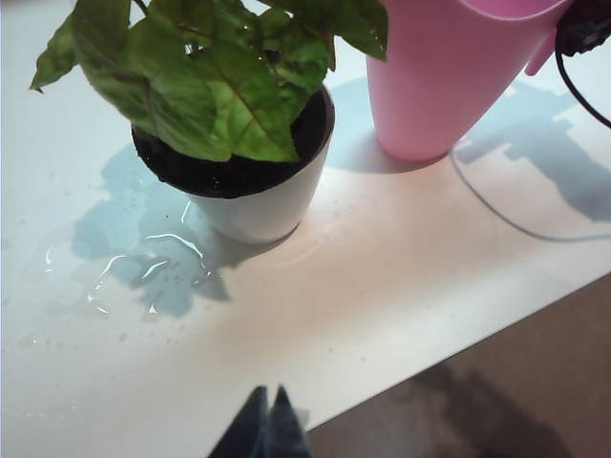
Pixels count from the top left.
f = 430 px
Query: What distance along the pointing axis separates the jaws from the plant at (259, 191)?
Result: 18.9 cm
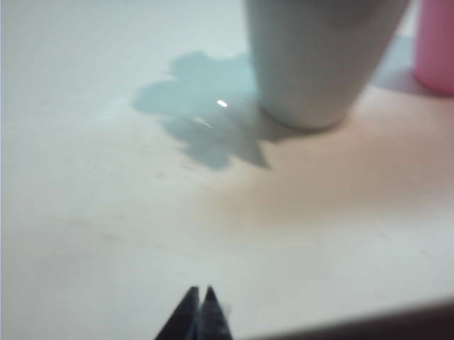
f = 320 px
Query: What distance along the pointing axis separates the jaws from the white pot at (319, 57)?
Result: 17.1 cm
